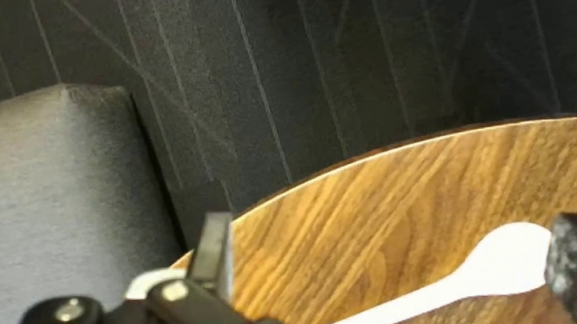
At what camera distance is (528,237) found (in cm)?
31.5

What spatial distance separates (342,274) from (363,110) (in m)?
1.08

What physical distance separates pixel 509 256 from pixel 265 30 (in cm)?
115.2

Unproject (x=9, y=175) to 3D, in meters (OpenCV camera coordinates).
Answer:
(-0.531, 0.026, 1.106)

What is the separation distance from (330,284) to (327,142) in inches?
42.76

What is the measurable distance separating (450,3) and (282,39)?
387 millimetres

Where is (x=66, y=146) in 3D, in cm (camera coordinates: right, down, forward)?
(-42.6, -2.9, 111.5)

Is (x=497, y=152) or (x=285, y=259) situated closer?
(x=497, y=152)

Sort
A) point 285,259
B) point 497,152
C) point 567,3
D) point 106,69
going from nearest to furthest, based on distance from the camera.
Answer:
1. point 497,152
2. point 285,259
3. point 567,3
4. point 106,69

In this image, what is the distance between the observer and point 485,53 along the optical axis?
1342 millimetres

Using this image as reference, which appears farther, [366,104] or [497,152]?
[366,104]

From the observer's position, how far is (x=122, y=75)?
146.7cm

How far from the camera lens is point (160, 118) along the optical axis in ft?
4.82

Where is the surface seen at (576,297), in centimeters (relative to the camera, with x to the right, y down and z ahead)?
(7.1, 3.3, 14.6)

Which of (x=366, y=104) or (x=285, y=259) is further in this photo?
(x=366, y=104)

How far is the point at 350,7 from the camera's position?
1361 mm

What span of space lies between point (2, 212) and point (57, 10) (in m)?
0.60

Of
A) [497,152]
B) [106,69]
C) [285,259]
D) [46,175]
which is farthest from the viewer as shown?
[106,69]

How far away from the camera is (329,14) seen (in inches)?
53.93

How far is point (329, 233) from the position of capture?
0.34m

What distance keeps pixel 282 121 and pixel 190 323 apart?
4.361 feet

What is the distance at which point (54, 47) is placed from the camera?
148.7cm

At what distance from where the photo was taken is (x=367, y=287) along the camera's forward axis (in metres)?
0.34
